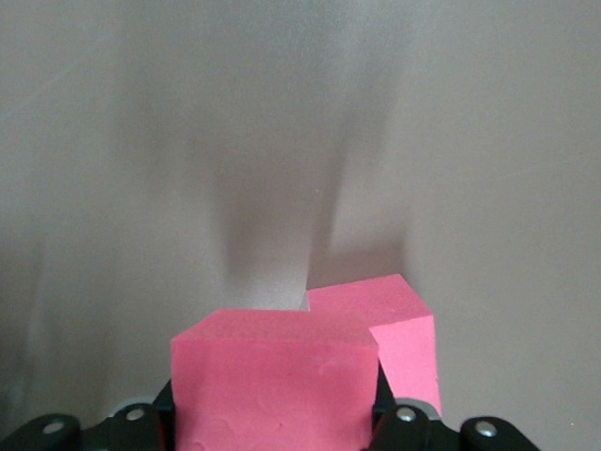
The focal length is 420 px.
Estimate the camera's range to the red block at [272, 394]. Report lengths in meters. 0.117 meters
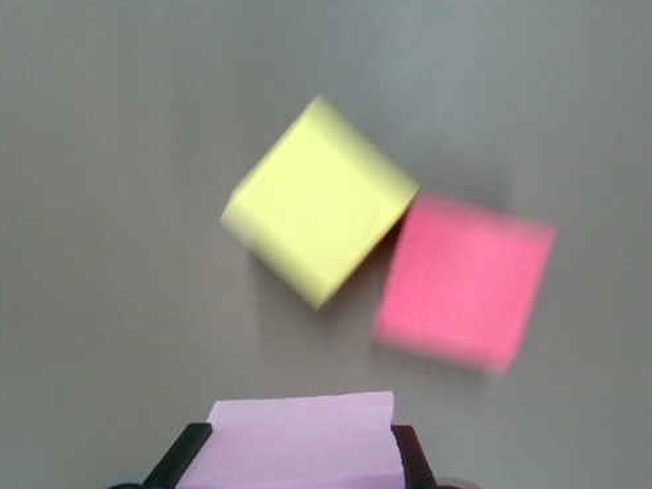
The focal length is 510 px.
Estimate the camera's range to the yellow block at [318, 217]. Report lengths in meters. 0.231 meters
